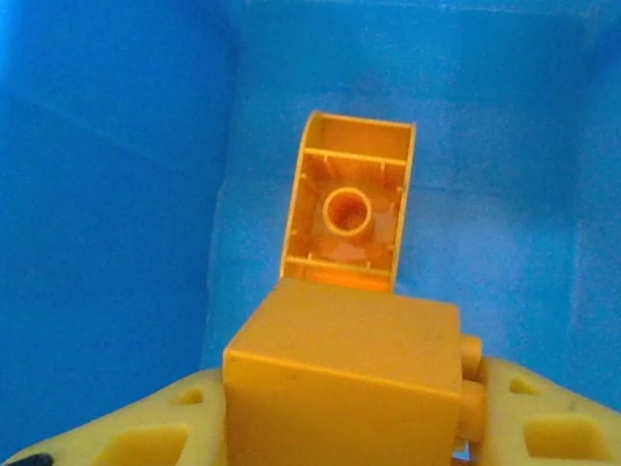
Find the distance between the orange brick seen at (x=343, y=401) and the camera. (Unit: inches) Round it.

3 in or so.

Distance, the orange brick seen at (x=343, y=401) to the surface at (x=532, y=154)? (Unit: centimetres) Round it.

approx 13 cm

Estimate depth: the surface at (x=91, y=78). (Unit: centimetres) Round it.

About 11 cm.

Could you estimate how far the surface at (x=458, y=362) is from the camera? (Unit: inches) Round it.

About 3 in from the camera.

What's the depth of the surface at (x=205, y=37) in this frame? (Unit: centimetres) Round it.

16 cm from the camera.

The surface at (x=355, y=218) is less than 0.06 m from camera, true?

No

